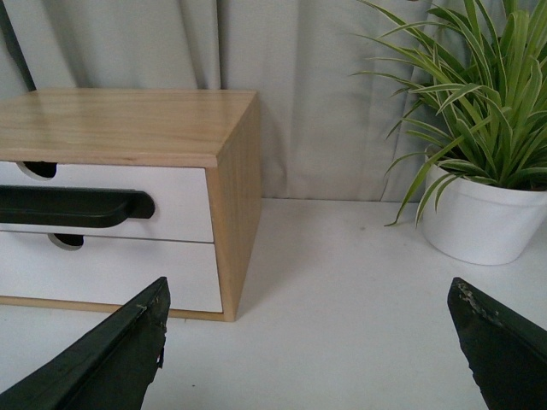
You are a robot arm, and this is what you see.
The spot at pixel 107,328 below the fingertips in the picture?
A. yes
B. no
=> A.
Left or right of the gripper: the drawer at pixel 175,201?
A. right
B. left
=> B.
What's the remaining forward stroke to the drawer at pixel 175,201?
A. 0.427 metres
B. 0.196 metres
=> B.
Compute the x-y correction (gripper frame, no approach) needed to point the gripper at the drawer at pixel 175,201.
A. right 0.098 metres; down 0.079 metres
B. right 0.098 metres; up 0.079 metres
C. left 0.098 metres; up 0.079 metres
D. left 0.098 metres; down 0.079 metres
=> D.
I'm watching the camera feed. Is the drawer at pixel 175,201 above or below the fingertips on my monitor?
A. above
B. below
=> A.
